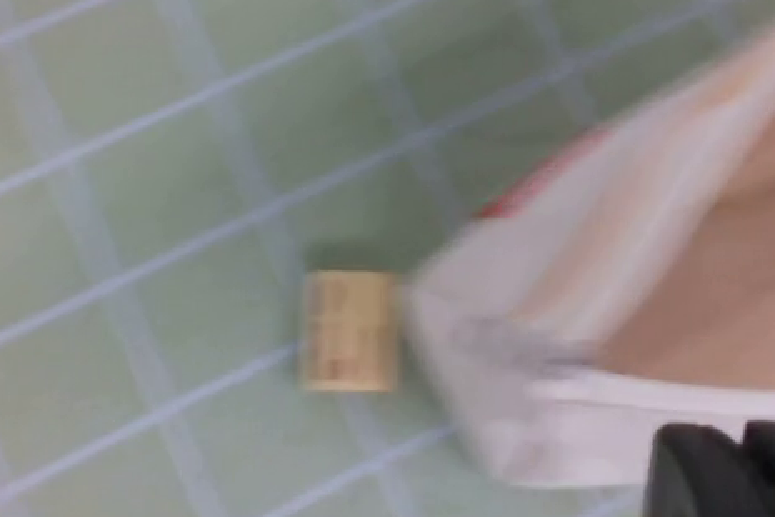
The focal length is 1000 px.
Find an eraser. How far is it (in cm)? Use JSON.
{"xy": [350, 329], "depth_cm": 29.2}
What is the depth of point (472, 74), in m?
0.311
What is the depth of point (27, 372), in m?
0.294
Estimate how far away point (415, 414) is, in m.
0.292
